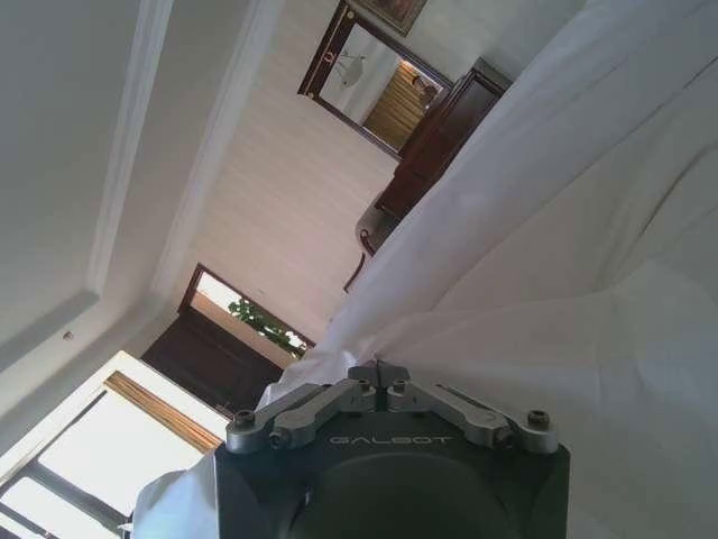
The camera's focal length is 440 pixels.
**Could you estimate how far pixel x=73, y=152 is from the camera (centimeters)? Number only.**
266.1

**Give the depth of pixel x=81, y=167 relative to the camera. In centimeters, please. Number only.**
281.9

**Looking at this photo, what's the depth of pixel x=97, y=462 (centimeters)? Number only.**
473.7

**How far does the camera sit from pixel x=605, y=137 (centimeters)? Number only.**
47.2

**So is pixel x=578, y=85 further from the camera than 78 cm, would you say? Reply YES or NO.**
NO

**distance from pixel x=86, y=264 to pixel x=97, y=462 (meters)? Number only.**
2.443

